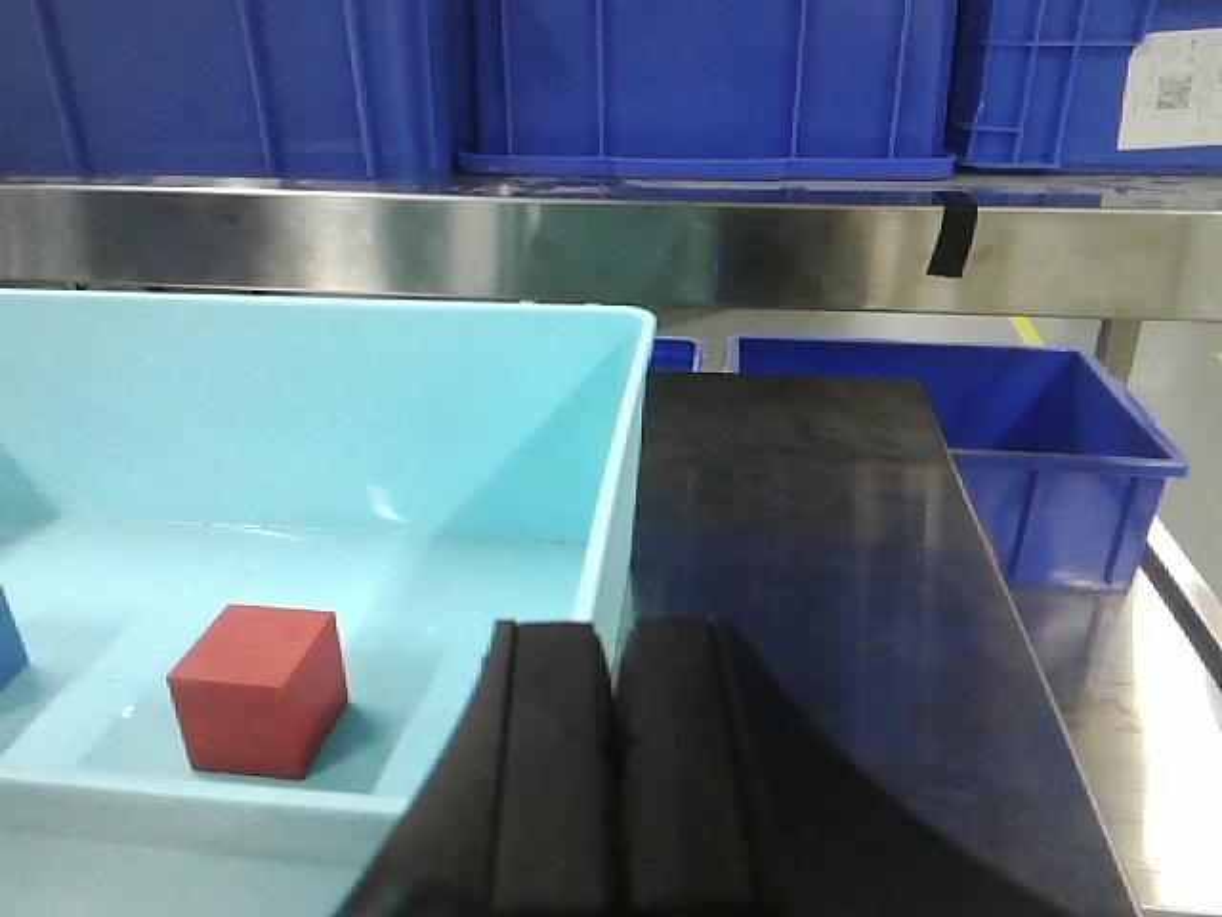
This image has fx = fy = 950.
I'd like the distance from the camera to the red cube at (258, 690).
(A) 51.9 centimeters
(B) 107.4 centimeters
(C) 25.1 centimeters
C
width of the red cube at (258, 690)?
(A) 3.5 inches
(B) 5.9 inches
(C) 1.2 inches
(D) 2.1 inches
D
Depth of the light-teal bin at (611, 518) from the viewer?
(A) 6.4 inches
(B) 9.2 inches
B
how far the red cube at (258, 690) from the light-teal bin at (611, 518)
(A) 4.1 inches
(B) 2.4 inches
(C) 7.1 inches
A
